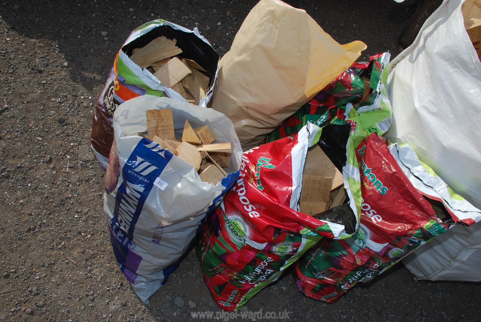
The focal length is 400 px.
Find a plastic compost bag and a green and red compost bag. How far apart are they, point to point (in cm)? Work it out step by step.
Plastic compost bag: pixel (159, 191), depth ≈ 104.0 cm
Green and red compost bag: pixel (260, 222), depth ≈ 106.6 cm
Gap across the image ≈ 28.2 cm
Depth gap = 106.6 − 104.0 = 2.6 cm
Distance = √(gap across the image² + depth gap²) = √(28.2² + 2.6²) = 28.3 cm
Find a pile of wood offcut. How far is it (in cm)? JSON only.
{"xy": [189, 145], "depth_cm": 111.3}
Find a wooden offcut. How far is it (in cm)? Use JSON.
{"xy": [155, 52], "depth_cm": 133.4}
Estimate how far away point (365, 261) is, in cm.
116.9
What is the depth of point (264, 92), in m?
1.196
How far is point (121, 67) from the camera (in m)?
1.158
